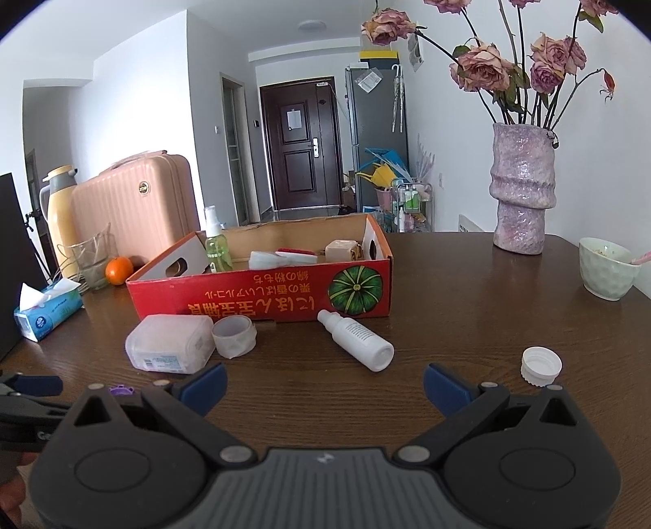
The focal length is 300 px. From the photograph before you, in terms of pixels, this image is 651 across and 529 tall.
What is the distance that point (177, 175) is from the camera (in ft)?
1.79

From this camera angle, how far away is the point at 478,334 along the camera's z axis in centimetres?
29.1

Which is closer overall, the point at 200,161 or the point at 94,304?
the point at 94,304

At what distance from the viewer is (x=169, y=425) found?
0.208 ft

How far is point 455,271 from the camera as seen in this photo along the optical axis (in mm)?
438

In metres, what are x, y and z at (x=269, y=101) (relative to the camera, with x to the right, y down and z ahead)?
(-0.895, -3.036, 4.009)

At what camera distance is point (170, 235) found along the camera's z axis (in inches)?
21.60

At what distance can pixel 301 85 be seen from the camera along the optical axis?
385.2cm

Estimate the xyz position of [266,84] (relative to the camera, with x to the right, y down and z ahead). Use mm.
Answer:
(-949, -3286, 3852)

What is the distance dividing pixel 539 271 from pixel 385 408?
0.38 m

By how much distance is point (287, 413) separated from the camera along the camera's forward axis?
0.745 feet

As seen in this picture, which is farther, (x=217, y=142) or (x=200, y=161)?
(x=217, y=142)

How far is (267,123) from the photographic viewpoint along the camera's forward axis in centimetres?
418.8

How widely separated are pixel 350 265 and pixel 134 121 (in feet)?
10.75

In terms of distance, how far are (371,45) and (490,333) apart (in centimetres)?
382.5

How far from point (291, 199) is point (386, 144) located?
2.33 meters

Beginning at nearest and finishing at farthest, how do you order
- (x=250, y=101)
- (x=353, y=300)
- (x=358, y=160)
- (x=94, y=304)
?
(x=353, y=300) < (x=94, y=304) < (x=358, y=160) < (x=250, y=101)

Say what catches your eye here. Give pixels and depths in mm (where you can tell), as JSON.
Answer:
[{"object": "tape roll", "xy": [234, 336], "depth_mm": 286}, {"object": "pale bowl", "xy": [608, 274]}, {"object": "white bottle", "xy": [358, 339], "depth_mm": 264}, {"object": "frosted plastic container", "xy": [169, 344], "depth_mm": 262}, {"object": "white cap", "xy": [541, 365], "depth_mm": 213}, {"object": "small wooden block", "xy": [344, 250], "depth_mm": 465}]
